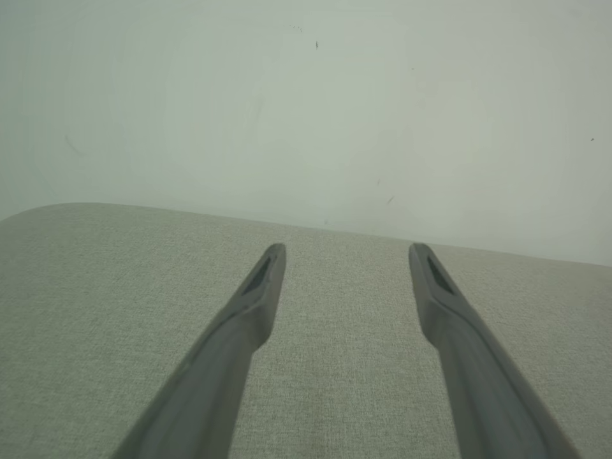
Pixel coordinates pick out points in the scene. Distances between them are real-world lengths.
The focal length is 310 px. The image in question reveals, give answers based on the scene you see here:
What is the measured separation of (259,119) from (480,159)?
41.6 cm

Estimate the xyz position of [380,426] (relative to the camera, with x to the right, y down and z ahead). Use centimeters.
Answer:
(4.9, 13.2, 20.5)

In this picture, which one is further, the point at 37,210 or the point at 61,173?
the point at 61,173

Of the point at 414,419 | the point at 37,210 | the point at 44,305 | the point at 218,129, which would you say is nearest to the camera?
the point at 414,419

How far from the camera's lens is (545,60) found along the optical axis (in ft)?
1.553

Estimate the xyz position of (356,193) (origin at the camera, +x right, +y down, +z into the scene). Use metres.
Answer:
(0.096, -0.070, 0.596)

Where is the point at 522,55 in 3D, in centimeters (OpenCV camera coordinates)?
(36.7, -29.7, 47.3)

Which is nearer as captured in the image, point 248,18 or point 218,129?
point 248,18

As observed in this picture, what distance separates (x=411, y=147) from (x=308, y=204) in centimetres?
22.2

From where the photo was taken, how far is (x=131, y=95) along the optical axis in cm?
52.7

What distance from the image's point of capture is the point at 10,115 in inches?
21.48

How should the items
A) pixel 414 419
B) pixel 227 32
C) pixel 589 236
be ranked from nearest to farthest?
pixel 414 419, pixel 227 32, pixel 589 236

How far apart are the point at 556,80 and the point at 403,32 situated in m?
0.294

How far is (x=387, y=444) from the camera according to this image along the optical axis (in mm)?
196

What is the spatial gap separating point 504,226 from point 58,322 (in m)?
0.721

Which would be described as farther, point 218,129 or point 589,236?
point 589,236

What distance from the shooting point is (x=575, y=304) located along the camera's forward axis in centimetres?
35.0

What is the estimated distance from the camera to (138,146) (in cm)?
56.4

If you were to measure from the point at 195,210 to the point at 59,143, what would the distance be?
24.7cm

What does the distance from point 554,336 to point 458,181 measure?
356 mm

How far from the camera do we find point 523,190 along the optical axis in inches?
22.98

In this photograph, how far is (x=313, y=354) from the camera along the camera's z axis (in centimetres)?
24.8

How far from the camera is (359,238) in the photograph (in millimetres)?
444
